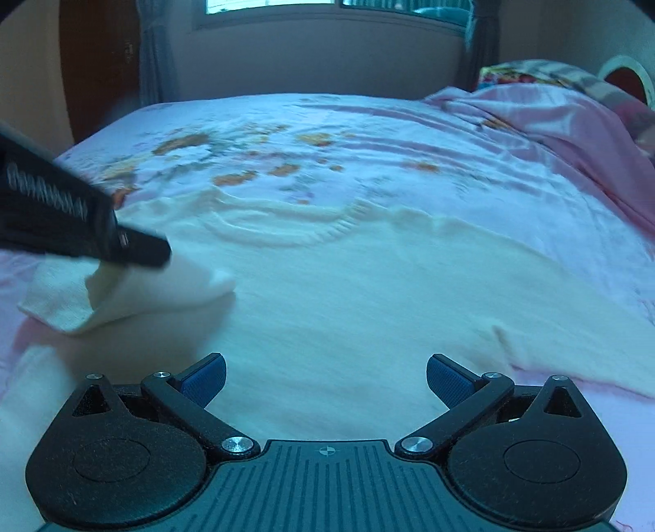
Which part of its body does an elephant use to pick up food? Its trunk
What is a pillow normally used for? A pillow is normally used to support the head while a person rests or sleeps.
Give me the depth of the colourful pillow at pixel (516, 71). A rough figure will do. Around 0.66 m.
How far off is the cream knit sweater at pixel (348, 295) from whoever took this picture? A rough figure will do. Around 0.22 m.
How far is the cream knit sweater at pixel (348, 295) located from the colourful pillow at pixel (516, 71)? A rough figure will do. Around 1.00 m.
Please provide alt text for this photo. A pale long-sleeved garment lies spread out on a bed in front of a robotic gripper.
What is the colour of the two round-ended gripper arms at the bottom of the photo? The two gripper arms are black.
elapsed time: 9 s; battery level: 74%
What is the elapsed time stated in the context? 9 seconds
